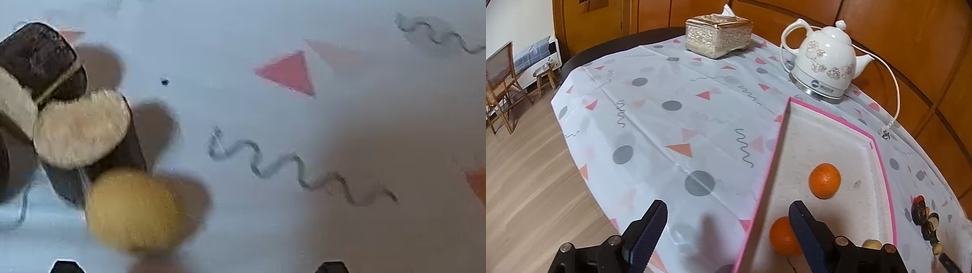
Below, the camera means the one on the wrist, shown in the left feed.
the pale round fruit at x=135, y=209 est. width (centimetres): 3.0
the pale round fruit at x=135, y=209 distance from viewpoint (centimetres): 14.5
